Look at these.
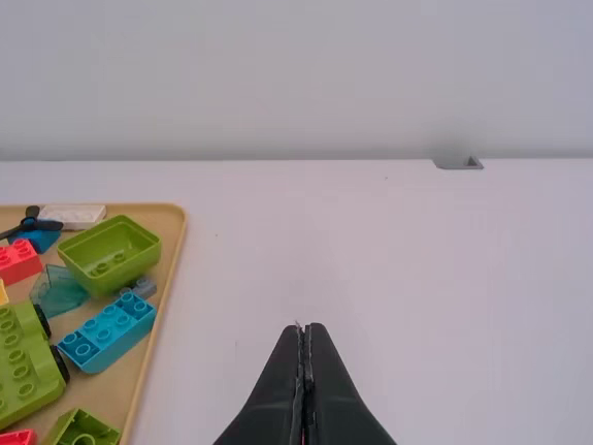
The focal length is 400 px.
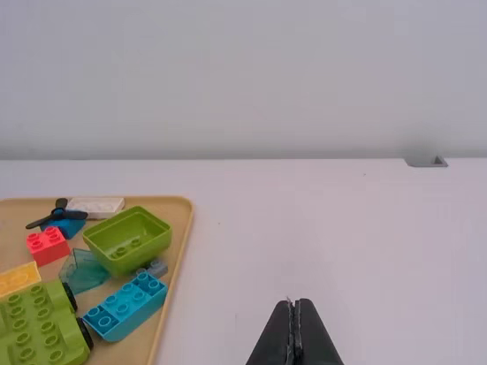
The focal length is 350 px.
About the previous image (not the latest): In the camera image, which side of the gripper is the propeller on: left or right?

left

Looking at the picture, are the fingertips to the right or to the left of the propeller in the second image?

right

